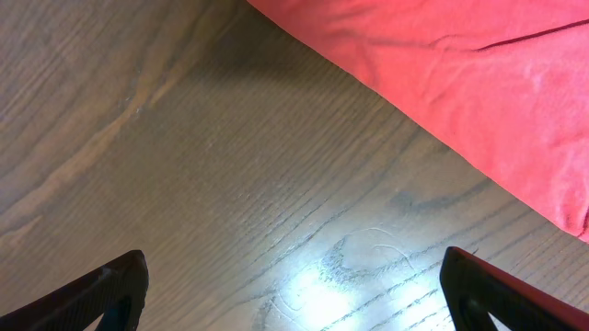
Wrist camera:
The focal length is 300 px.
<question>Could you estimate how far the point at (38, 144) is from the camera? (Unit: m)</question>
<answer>Approx. 0.250 meters</answer>
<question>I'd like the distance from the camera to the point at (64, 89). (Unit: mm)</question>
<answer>Approx. 243 millimeters</answer>
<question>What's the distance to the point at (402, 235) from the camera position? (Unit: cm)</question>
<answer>Approx. 22.9 centimeters</answer>
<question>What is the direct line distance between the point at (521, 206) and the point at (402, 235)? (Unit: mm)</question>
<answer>Approx. 88 millimeters</answer>
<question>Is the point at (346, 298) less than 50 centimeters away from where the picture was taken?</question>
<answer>Yes</answer>
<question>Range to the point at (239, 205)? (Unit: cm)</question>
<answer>Approx. 23.9 centimeters</answer>
